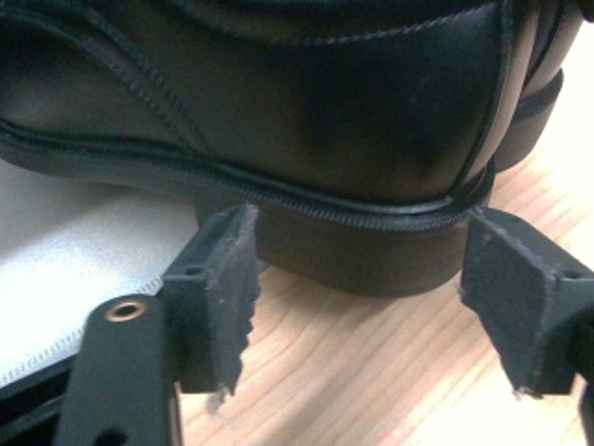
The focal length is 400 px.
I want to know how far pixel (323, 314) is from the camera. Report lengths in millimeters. 171 mm
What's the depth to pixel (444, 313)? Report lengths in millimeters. 167 mm
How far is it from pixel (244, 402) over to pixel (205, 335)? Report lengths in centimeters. 9.6 cm
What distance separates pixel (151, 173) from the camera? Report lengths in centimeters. 14.5 cm
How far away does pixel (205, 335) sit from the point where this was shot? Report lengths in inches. 2.8 in
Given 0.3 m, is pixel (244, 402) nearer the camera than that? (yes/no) yes
